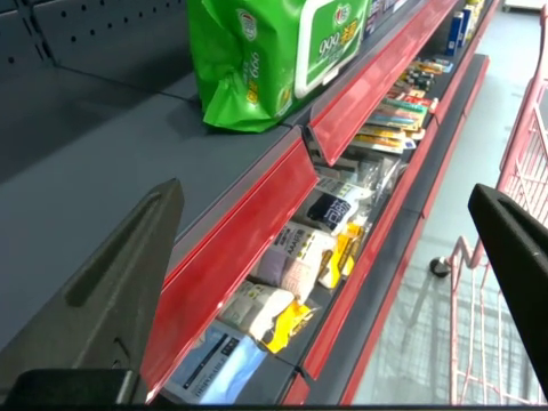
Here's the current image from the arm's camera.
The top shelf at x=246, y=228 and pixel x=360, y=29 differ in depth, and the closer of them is the top shelf at x=246, y=228.
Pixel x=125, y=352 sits 90 mm from the camera.
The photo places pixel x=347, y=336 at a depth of 987 mm.
